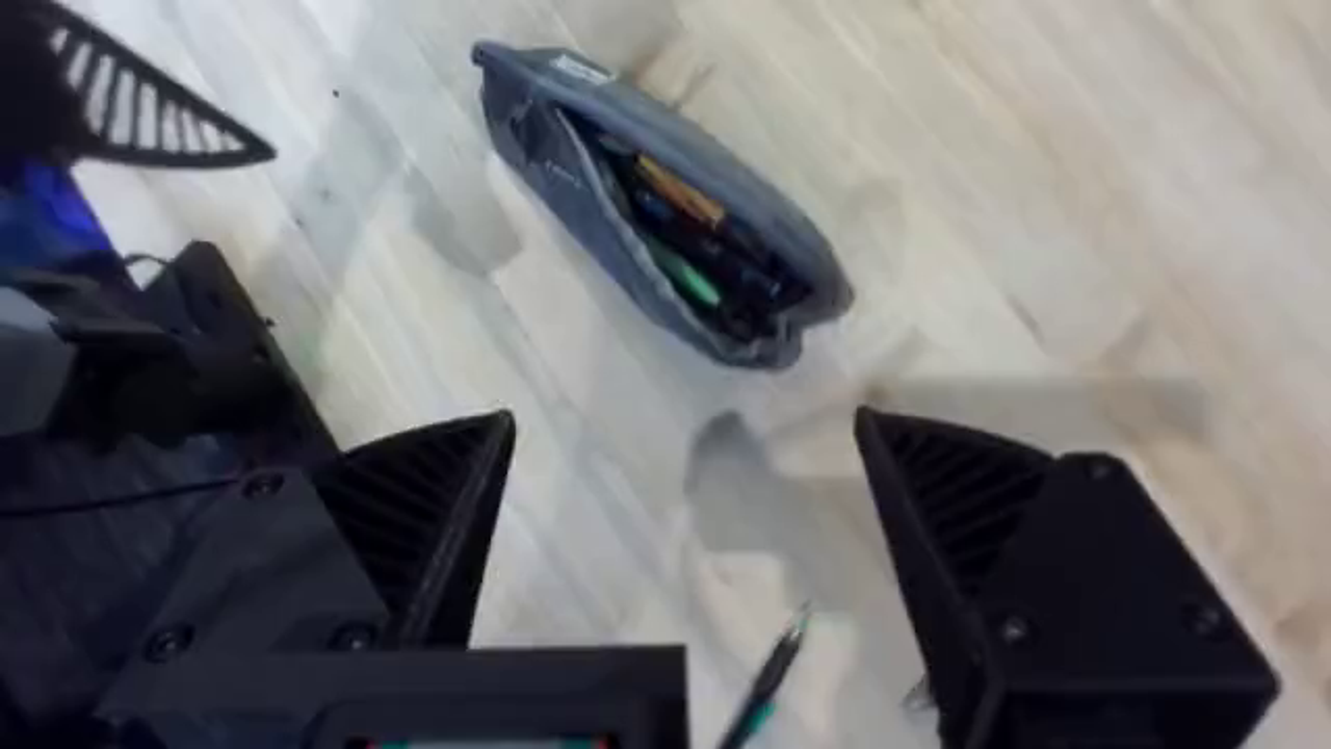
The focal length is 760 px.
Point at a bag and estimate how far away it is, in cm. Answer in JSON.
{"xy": [666, 209], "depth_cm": 40.1}
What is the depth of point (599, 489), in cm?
44.9
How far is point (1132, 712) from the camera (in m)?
0.10
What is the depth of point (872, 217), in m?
0.41
